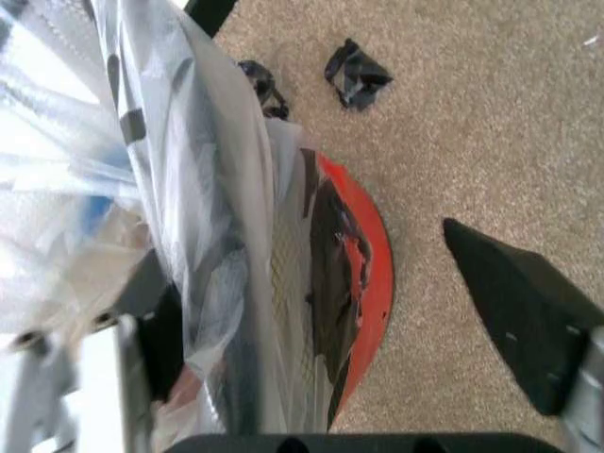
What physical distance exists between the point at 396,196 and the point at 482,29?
134 millimetres

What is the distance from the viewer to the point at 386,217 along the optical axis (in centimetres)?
31.1

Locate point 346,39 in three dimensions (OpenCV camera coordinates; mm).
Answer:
(51, -155, 331)

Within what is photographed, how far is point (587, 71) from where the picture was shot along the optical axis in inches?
9.36

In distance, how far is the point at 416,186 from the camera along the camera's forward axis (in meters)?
0.298

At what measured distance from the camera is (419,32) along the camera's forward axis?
0.300 m

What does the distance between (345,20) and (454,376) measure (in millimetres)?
293

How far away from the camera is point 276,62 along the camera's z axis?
0.382m

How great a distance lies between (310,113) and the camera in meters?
0.357

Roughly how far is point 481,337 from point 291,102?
0.893ft

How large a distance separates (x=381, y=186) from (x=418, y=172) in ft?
0.121

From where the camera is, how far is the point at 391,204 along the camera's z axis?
309 millimetres

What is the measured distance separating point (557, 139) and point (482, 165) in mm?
54

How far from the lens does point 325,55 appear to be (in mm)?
349

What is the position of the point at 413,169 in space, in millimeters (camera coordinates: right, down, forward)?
(112, -44, 300)

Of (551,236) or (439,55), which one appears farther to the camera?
(439,55)

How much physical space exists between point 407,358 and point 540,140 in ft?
0.595

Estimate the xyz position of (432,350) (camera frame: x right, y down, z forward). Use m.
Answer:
(0.123, 0.084, 0.281)

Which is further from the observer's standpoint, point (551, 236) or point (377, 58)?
point (377, 58)

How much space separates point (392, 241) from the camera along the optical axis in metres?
0.307
